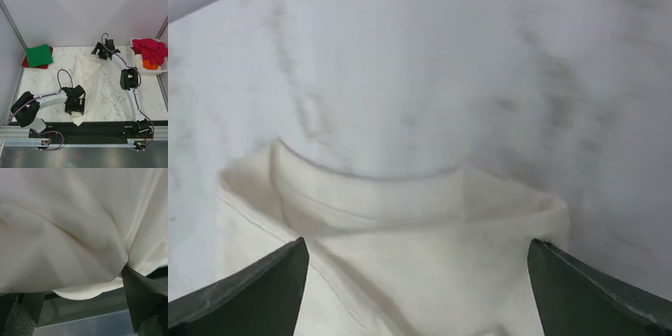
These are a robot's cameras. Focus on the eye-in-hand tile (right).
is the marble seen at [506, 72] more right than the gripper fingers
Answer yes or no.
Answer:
Yes
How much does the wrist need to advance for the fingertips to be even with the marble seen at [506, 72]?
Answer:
54 mm along the approach axis.
